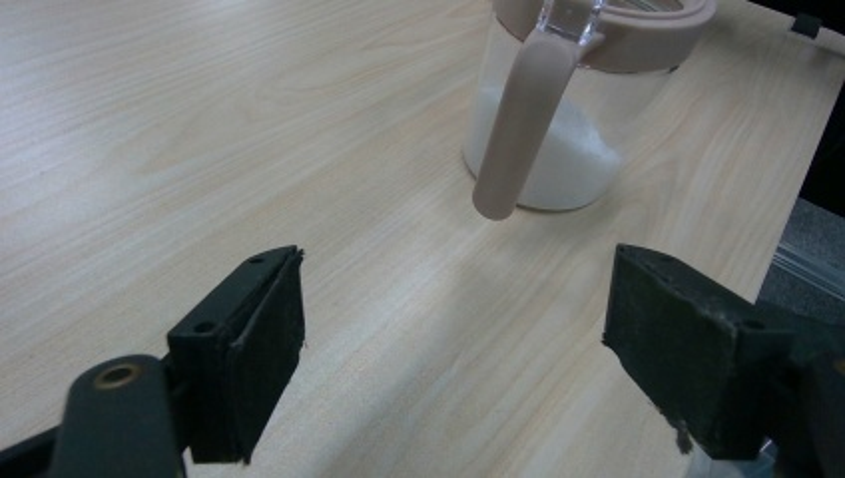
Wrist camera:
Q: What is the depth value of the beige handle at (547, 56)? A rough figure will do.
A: Roughly 0.13 metres.
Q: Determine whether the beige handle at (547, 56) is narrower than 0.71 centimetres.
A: No.
